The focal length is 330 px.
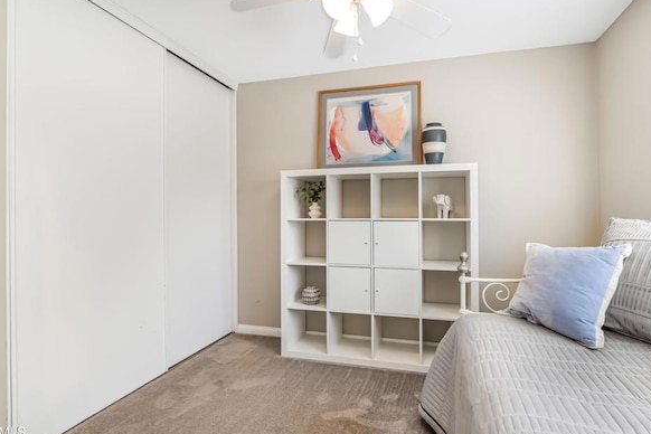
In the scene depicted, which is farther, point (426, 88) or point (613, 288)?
point (426, 88)

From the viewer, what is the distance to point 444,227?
2.71m

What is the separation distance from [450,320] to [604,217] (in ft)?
4.43

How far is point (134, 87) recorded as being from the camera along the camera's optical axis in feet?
7.22

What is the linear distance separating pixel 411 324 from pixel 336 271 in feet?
2.73

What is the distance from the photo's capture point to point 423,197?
107 inches

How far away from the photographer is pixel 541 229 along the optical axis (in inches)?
98.7

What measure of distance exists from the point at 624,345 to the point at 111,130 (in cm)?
282

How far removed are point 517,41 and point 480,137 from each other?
72 cm

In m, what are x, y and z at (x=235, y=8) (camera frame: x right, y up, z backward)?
(-0.42, 0.98, -1.56)

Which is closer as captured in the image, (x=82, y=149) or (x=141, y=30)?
(x=82, y=149)

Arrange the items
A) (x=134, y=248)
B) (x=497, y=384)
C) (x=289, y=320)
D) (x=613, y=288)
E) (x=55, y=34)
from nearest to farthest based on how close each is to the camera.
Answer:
1. (x=497, y=384)
2. (x=613, y=288)
3. (x=55, y=34)
4. (x=134, y=248)
5. (x=289, y=320)

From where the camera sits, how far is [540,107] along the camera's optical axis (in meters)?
2.50

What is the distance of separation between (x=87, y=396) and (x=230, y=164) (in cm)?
208

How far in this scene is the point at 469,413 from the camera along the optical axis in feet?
3.27

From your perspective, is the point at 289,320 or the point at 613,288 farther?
the point at 289,320

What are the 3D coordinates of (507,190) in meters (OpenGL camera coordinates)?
(1.45, 0.21, -2.57)

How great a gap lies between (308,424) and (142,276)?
143cm

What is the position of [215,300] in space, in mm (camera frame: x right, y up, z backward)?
(-1002, -761, -3041)

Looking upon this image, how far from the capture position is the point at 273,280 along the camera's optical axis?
317 centimetres

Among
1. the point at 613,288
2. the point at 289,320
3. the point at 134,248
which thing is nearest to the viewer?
the point at 613,288

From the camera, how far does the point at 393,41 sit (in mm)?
2433

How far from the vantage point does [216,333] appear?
305 centimetres
